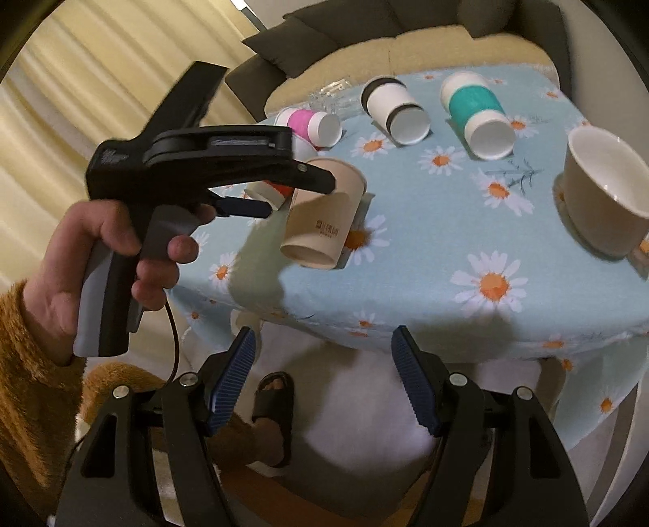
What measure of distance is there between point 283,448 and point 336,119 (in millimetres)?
721

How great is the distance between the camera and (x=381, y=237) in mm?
220

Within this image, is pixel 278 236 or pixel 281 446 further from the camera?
pixel 281 446

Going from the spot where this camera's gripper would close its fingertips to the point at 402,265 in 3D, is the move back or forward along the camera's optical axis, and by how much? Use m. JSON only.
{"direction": "forward", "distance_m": 0.067}

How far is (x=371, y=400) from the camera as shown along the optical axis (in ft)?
1.71

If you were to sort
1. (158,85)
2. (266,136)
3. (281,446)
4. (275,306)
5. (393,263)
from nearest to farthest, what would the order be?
1. (266,136)
2. (393,263)
3. (275,306)
4. (281,446)
5. (158,85)

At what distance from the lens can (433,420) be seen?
0.06m

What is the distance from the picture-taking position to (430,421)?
6.2 centimetres

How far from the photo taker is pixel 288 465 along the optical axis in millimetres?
513

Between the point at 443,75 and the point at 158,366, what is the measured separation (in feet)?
4.01

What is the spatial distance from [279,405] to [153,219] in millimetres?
593

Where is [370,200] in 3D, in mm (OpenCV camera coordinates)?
(52, -72, 250)

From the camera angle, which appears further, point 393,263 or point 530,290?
point 393,263

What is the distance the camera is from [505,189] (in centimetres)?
17.6

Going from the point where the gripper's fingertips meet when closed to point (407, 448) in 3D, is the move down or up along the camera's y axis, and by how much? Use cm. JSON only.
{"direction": "down", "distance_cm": 36.2}

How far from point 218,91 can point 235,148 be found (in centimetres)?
126.8

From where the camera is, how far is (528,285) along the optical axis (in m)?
0.13

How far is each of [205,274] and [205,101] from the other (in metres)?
0.26

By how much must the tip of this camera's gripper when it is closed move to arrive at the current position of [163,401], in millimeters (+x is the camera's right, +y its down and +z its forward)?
(-50, 5, -71)

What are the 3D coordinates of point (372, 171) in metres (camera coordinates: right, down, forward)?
(0.059, -0.114, 0.272)

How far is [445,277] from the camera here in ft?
0.56

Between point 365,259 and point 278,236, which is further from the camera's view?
point 278,236

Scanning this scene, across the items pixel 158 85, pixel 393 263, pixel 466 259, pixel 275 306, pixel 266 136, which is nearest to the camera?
pixel 266 136

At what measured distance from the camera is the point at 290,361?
2.230 ft

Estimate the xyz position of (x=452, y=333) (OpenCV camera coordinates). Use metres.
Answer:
(0.103, 0.050, 0.171)

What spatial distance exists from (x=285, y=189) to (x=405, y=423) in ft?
1.73

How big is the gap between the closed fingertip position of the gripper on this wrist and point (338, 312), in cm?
9.6
